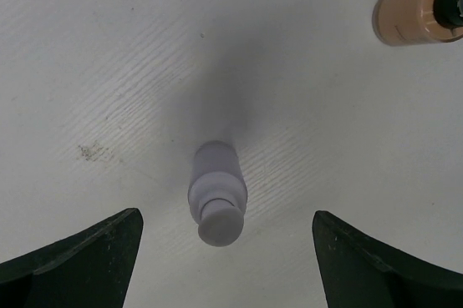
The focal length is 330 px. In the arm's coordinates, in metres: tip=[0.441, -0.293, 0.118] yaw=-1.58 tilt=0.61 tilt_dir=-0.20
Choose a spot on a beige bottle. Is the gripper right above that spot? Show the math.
Beige bottle: pixel (404, 21)
Going straight down, the gripper lands at: (227, 216)
Offset right in the picture ≈ 0.104 m
Offset up in the picture ≈ 0.093 m
Picture right, in the arm's axes = (cos(yaw), sin(yaw)) = (cos(-1.58), sin(-1.58)) = (-0.009, -1.000)
Picture up, in the arm's axes = (-sin(yaw), cos(yaw)) = (1.000, -0.009)
Move = offset right × picture right + offset up × picture up = 0.104 × (-0.009, -1.000) + 0.093 × (1.000, -0.009) = (0.092, -0.105) m
New position = tip + move = (0.441, -0.293) + (0.092, -0.105) = (0.533, -0.398) m
Length of the move = √(0.092² + (-0.105)²) = 0.140 m
Lined up (within 0.02 m)? 0.140 ≥ 0.02, so no
